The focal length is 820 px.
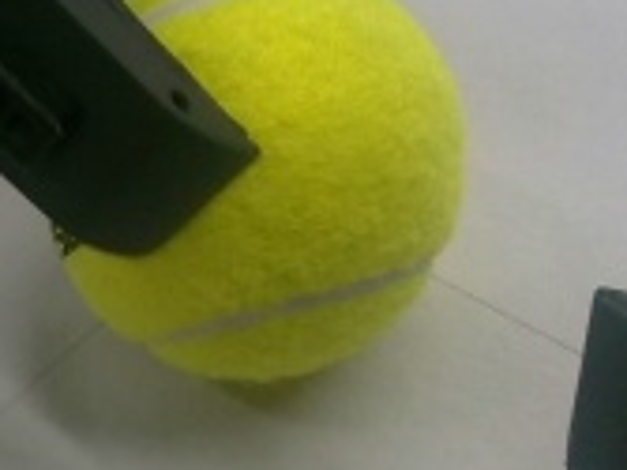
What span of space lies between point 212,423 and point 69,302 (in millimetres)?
39

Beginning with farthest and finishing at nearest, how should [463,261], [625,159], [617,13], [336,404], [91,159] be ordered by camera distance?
[617,13] > [625,159] > [463,261] > [336,404] > [91,159]

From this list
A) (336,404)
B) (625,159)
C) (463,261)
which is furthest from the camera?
(625,159)

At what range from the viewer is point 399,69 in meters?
0.113

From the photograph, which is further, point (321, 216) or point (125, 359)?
point (125, 359)

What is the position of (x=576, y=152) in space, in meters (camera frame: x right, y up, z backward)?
(0.057, 0.018, -0.194)

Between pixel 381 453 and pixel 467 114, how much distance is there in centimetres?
9.3

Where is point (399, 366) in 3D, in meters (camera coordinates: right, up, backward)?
(0.015, -0.024, -0.151)

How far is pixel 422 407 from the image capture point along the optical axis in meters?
0.145

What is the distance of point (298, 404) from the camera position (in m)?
0.143

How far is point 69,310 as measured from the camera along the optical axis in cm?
15.4

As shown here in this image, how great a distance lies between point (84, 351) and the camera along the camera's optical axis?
0.148 metres

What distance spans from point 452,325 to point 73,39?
0.093 metres

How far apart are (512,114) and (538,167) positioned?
0.018m

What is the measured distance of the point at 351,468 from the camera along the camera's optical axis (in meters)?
0.136

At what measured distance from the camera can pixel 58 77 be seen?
9.4 cm

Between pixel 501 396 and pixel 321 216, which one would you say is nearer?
pixel 321 216

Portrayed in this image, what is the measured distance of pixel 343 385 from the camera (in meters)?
0.147

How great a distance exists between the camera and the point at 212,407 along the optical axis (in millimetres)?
141

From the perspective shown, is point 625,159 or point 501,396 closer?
point 501,396

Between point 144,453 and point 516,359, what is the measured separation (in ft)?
0.226

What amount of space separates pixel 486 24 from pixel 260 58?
0.135 m

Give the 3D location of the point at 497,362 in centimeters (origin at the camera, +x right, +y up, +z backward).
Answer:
(3.2, -2.3, -15.3)
